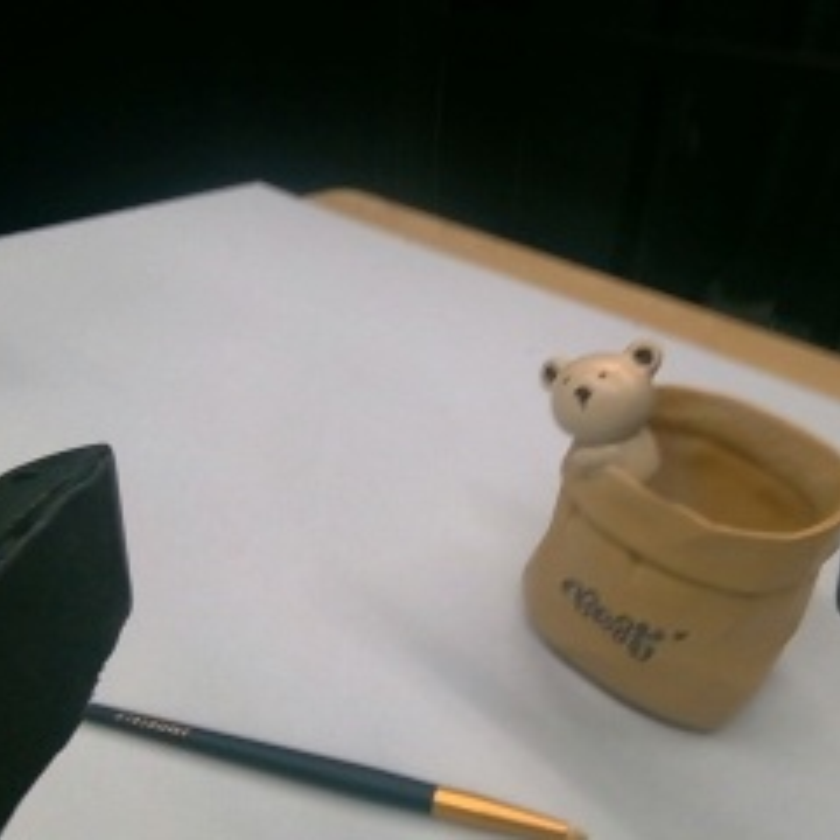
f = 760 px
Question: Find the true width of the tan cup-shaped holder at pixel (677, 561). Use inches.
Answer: The estimated width of the tan cup-shaped holder at pixel (677, 561) is 2.9 inches.

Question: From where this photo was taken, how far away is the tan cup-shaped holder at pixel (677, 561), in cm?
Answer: The tan cup-shaped holder at pixel (677, 561) appears at a camera distance of 19.8 centimeters.

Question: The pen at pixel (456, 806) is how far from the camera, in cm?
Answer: From the lens, the pen at pixel (456, 806) is about 19.9 centimeters away.

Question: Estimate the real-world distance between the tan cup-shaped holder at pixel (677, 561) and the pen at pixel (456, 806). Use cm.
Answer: The distance separating the tan cup-shaped holder at pixel (677, 561) and the pen at pixel (456, 806) is roughly 8.6 centimeters.

